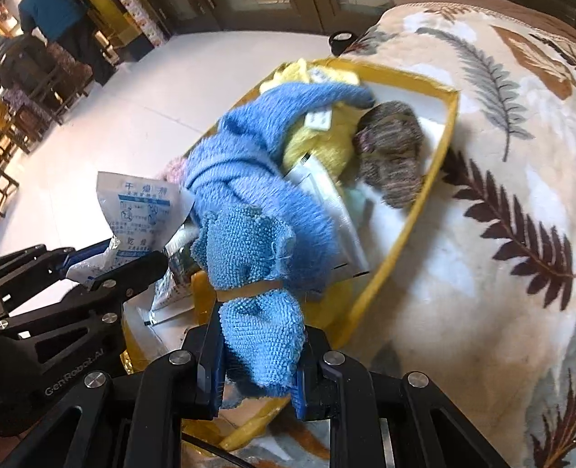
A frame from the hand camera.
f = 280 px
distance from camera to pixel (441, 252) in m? 0.17 m.
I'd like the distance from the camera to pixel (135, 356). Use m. 0.16 m.
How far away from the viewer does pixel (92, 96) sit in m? 1.83 m.
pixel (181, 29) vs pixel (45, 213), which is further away Pixel (181, 29).
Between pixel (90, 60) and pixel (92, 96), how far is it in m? 0.36 m.
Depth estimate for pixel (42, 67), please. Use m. 1.45 m.
